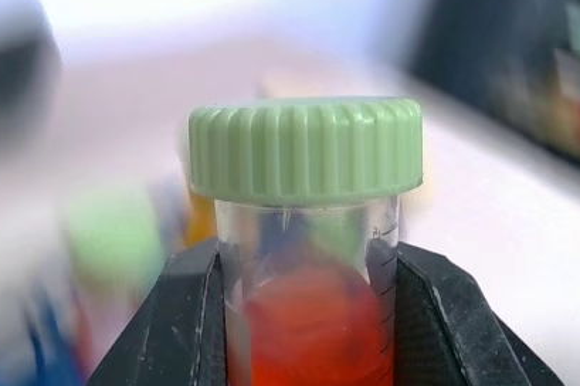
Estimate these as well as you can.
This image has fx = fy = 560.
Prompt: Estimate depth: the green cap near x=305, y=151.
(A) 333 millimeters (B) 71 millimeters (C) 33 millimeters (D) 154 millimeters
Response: (B) 71 millimeters

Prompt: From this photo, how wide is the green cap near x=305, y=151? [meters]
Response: 0.013 meters.

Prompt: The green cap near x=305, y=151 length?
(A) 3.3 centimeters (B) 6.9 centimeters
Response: (A) 3.3 centimeters

